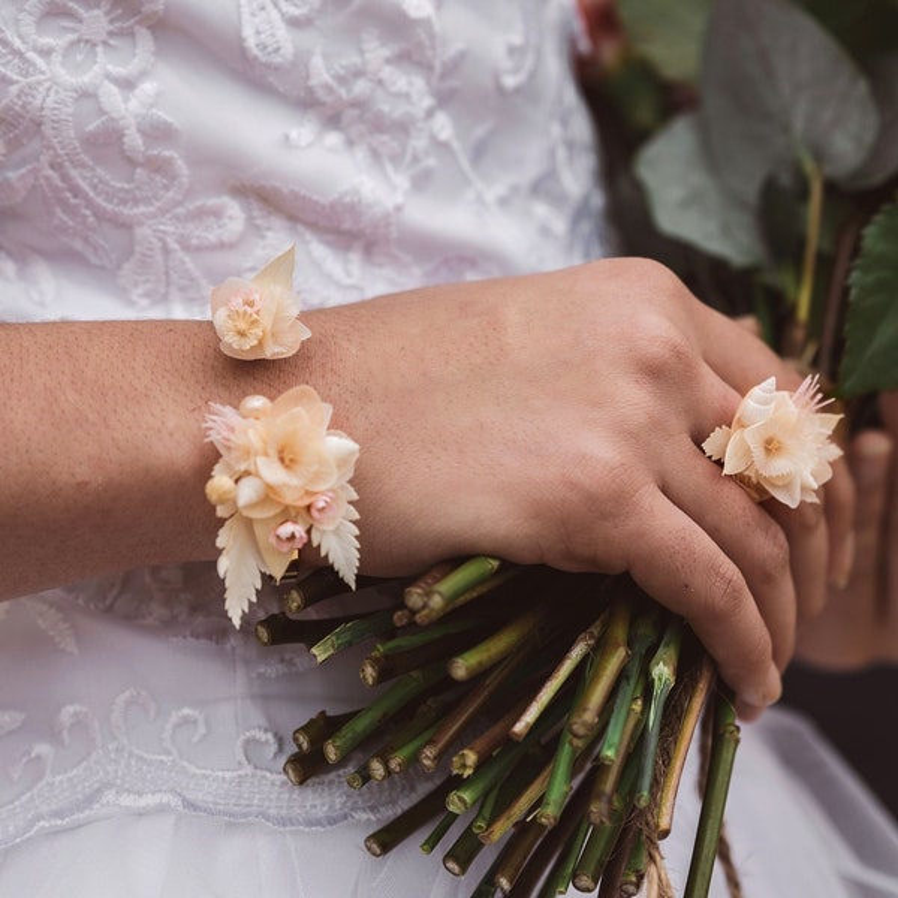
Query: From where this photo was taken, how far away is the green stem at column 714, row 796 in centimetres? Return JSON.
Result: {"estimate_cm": 42.1}
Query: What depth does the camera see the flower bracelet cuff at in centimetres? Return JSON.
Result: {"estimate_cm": 39.2}
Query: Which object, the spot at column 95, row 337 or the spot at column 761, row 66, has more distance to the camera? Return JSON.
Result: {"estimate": "spot at column 761, row 66"}
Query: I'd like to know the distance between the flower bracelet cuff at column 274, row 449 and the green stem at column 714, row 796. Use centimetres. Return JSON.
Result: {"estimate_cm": 14.7}
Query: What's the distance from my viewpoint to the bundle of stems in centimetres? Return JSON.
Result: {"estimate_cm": 39.2}
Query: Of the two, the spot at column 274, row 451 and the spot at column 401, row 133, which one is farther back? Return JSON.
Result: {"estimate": "spot at column 401, row 133"}
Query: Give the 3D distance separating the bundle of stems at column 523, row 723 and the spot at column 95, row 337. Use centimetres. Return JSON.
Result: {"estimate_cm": 14.5}
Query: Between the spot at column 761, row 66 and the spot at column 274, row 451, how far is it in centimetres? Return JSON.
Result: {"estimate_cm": 25.9}
